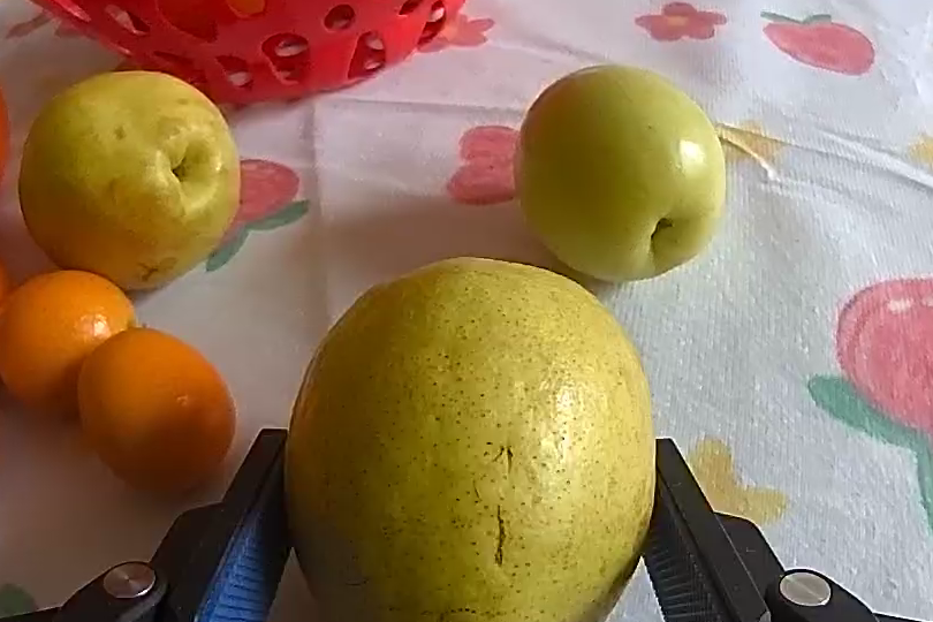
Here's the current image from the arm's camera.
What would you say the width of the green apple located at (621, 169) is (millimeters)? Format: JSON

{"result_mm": 48}

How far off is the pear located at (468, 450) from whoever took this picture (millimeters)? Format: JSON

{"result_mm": 84}

